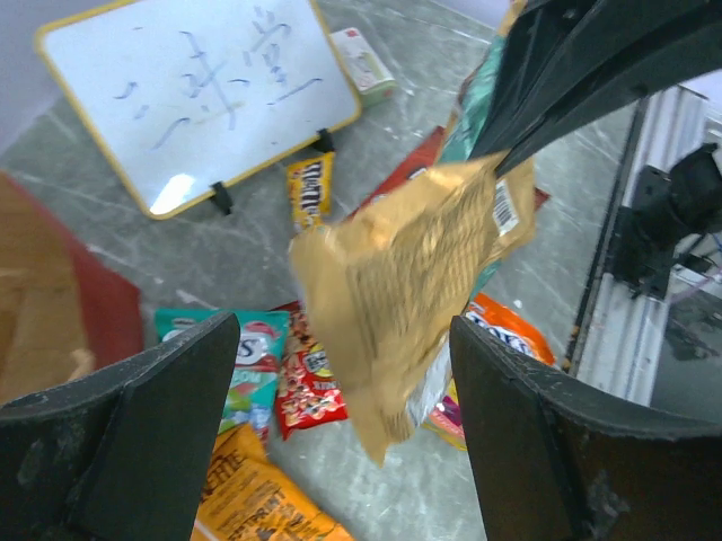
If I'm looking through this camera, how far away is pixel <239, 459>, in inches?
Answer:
15.5 in
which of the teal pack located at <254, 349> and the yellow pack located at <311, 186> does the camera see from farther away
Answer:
the yellow pack
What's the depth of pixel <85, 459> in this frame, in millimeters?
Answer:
69 mm
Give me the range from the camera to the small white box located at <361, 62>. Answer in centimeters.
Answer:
59.4 cm
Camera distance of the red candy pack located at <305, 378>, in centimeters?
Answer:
44.2 cm
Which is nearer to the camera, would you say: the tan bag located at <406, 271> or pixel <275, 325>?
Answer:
the tan bag located at <406, 271>
